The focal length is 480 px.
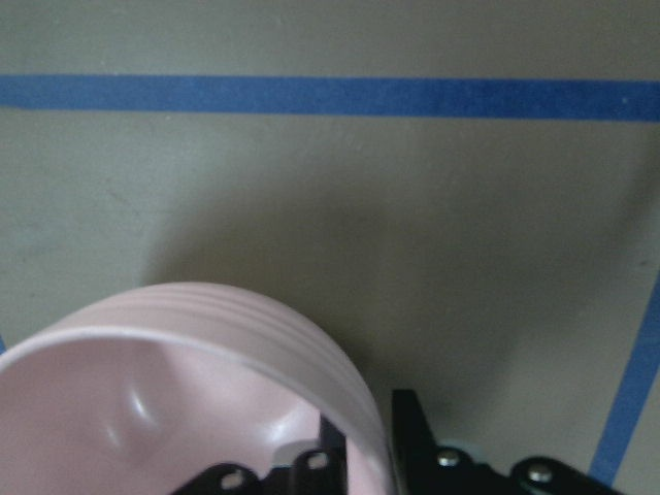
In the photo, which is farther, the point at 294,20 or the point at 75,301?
the point at 75,301

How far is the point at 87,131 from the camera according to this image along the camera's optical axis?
14.1cm

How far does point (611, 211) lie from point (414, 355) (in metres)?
0.073

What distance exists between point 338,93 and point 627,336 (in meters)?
0.114

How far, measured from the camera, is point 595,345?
0.149 metres

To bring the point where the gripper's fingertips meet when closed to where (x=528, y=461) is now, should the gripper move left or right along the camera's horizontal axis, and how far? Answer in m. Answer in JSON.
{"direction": "right", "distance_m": 0.032}

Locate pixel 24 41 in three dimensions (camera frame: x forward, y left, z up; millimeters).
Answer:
(131, 85, 57)

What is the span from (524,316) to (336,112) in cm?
8.4

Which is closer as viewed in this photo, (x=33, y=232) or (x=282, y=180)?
(x=282, y=180)

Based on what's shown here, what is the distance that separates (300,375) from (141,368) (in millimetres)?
84

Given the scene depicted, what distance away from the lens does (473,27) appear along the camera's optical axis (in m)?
0.114

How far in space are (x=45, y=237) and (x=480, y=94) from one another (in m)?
0.144

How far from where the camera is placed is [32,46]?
0.431 feet

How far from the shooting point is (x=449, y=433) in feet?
0.573

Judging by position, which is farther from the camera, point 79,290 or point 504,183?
point 79,290

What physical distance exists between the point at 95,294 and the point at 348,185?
9.9 cm

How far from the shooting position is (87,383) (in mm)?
157

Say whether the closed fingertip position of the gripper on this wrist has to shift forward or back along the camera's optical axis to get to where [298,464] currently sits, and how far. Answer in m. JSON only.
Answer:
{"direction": "back", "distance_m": 0.046}

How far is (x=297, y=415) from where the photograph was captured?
174 mm

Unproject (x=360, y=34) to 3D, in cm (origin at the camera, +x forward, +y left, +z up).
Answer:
(11.8, -0.7, 5.3)

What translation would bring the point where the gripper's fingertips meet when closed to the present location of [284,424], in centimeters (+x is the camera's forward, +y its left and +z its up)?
(1.6, 3.0, -0.7)

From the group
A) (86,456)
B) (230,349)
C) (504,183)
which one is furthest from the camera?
(86,456)

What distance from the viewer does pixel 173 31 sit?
12.4cm

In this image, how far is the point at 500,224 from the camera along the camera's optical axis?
0.136 m

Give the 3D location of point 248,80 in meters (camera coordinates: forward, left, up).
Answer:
(0.127, 0.022, 0.045)

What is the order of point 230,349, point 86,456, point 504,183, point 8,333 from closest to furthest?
point 230,349
point 504,183
point 86,456
point 8,333

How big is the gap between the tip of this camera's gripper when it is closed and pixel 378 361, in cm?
2.0
